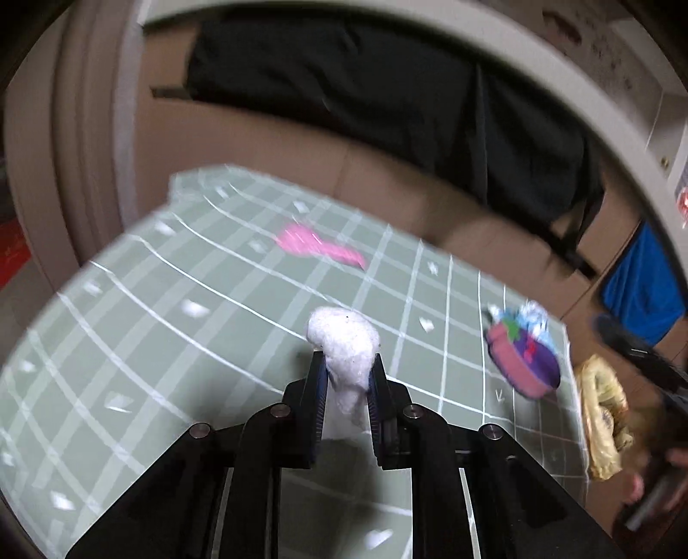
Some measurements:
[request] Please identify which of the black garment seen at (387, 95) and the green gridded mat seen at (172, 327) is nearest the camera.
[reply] the green gridded mat
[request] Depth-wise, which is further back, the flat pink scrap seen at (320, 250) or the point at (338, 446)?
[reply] the flat pink scrap seen at (320, 250)
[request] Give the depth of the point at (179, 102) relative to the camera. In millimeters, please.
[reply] 311 mm
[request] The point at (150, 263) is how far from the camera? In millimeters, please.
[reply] 193 mm
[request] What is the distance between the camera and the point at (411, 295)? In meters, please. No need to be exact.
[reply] 0.28 m
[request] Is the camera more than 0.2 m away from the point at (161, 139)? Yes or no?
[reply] yes
